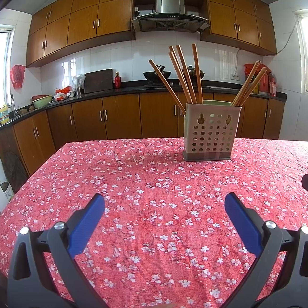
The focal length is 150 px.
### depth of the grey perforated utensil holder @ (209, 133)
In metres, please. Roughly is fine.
The grey perforated utensil holder @ (209, 133) sits about 0.33m away.

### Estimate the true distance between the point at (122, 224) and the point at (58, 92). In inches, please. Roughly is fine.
Approximately 86in.

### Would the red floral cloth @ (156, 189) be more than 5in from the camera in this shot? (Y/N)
Y.

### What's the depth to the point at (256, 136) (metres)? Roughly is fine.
The depth is 1.54m.

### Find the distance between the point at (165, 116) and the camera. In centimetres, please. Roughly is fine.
Depth: 145cm.

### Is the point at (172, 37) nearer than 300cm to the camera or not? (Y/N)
Y.

